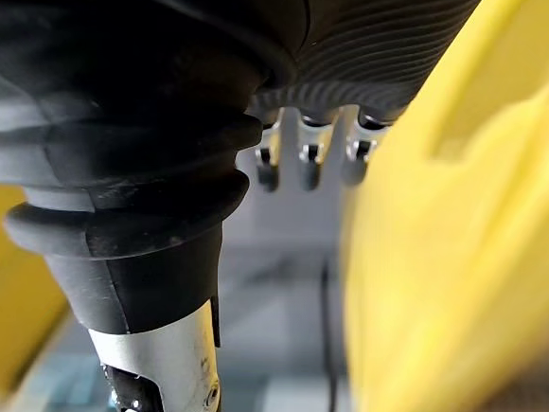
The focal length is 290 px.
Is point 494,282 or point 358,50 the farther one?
point 494,282

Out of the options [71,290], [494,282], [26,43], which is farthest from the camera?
[494,282]

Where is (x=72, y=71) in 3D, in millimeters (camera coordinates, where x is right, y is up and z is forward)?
(-27, 18, 38)

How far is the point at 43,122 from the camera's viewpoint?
0.141 feet

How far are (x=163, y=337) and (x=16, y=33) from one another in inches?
2.26

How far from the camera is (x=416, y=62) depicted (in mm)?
75

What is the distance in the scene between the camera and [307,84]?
0.255ft

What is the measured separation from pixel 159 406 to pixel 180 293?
30 millimetres

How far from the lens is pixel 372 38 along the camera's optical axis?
0.06m

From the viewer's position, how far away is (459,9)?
0.06 m

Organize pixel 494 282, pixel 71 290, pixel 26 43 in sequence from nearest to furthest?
1. pixel 26 43
2. pixel 71 290
3. pixel 494 282

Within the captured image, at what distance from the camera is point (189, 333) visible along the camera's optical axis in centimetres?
6.5

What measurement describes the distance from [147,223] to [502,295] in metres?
0.19

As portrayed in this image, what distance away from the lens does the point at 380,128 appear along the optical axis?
13.0 centimetres

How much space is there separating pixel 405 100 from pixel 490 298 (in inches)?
5.20

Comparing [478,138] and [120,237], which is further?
[478,138]

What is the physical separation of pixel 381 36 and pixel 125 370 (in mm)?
92

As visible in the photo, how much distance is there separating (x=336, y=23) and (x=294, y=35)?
11mm

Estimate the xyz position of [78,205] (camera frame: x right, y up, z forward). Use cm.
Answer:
(-3.4, 0.0, 4.9)

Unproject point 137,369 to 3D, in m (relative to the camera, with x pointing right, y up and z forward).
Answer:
(-0.030, -0.037, 0.062)

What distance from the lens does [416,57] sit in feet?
0.24

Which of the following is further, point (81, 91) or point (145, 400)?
point (145, 400)

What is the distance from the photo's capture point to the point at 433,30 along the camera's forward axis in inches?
2.52
